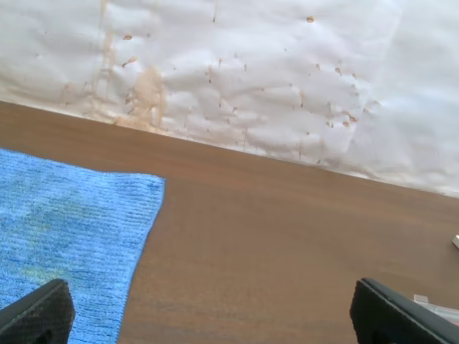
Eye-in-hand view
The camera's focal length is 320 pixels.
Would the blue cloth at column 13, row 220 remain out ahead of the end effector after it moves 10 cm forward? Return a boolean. true
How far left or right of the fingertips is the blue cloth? left: 21.6 cm
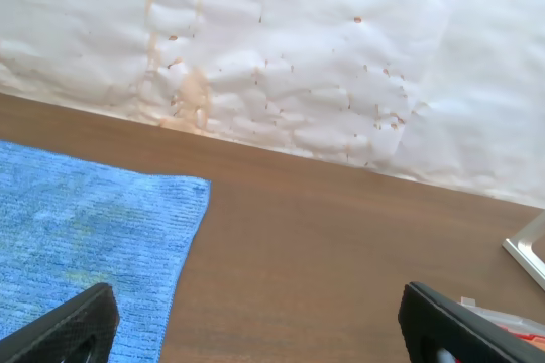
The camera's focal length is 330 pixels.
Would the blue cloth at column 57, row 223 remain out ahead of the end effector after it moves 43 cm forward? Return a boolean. false
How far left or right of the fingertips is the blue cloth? left: 21.6 cm
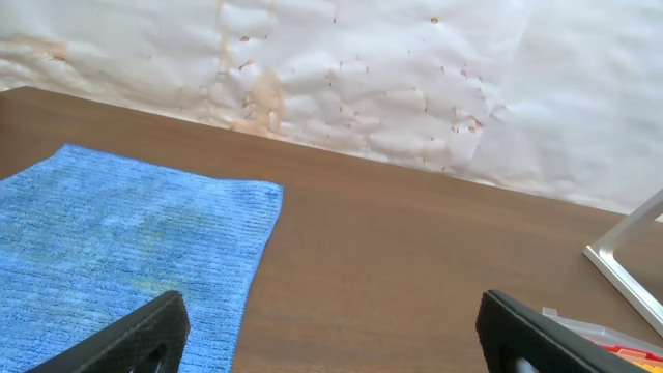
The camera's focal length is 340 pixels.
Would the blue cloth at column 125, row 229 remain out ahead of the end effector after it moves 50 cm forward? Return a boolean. false
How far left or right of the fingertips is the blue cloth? left: 21.6 cm
